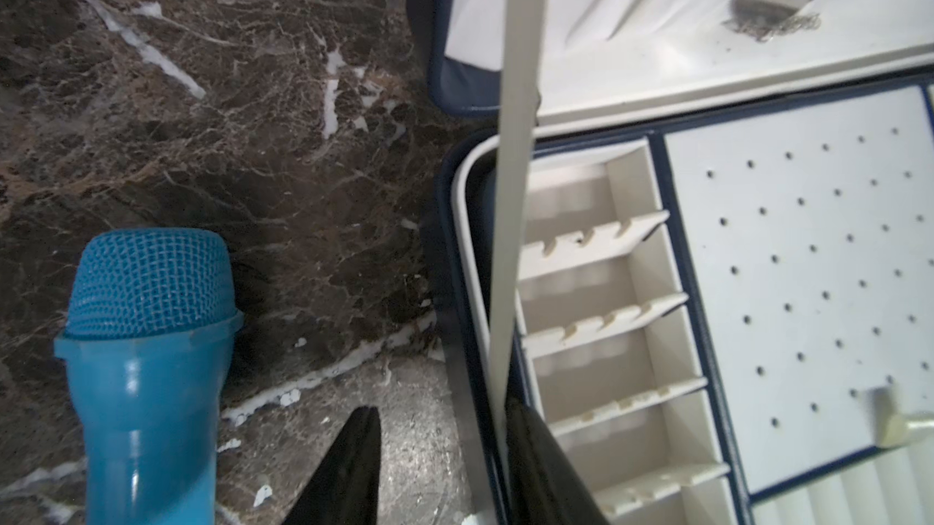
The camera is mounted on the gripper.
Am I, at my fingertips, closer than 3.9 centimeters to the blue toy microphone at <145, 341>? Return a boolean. false
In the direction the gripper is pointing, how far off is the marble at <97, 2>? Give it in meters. roughly 0.116 meters
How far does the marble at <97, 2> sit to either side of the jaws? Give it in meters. 0.147 meters to the left
